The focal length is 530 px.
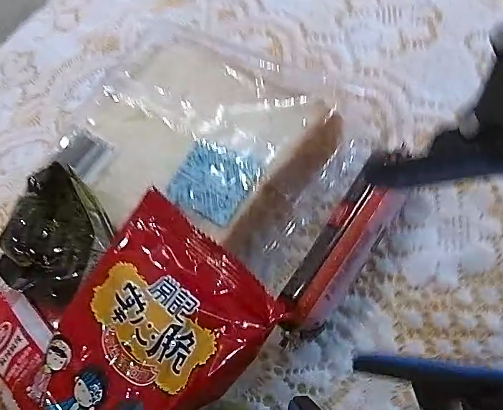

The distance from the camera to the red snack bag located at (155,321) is 19.6 cm.
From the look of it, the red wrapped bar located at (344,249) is 20.6 cm from the camera.
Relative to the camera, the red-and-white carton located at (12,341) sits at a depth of 24.8 cm.
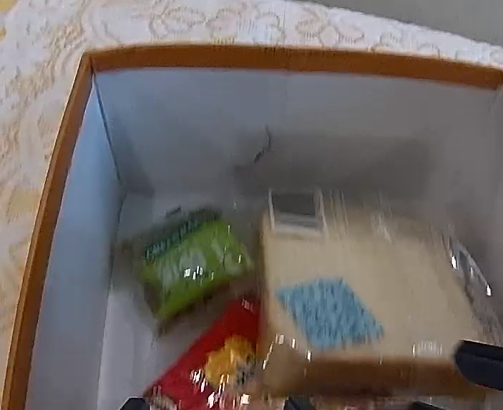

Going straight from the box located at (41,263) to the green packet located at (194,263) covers 9.1 cm.
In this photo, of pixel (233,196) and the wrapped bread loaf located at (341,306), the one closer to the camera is the wrapped bread loaf located at (341,306).
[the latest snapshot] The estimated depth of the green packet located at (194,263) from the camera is 25.4 cm.
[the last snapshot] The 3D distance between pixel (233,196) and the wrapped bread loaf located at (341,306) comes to 11.7 cm.
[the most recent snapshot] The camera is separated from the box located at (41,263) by 17.6 cm.
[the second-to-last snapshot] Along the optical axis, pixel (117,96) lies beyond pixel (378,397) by 7.4 cm.
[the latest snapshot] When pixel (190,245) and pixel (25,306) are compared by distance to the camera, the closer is pixel (25,306).
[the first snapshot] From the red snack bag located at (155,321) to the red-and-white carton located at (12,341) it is 10.3 cm.
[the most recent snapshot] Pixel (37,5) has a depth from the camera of 45.0 cm.
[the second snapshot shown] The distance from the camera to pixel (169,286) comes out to 25.0 cm.
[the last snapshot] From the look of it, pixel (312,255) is 24.4 cm from the camera.
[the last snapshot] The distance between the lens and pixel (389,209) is 28.8 cm.
